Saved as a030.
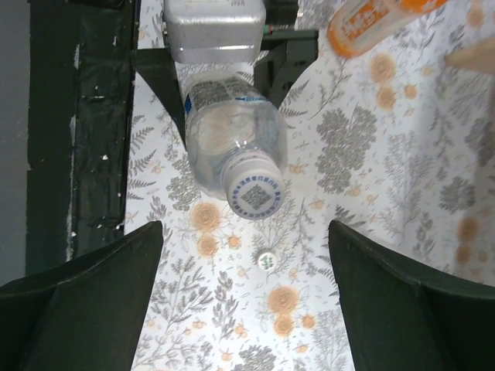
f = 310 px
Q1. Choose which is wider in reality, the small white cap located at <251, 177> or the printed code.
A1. the small white cap

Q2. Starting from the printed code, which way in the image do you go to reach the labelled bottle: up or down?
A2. up

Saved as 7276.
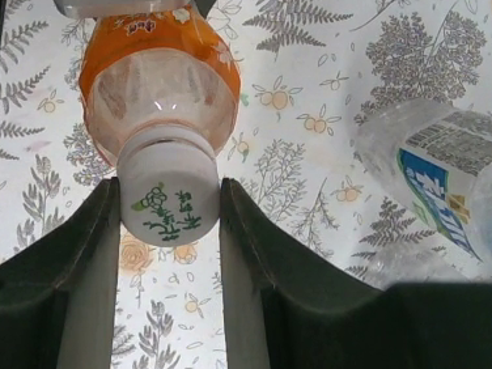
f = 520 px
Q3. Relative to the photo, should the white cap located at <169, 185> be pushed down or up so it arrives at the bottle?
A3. up

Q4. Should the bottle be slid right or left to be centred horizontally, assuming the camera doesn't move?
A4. right

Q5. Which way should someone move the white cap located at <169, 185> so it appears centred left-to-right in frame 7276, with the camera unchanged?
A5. right

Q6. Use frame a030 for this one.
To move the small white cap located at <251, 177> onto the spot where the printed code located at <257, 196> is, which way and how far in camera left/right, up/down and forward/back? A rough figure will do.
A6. 0 cm to the right, 1 cm down, 0 cm forward

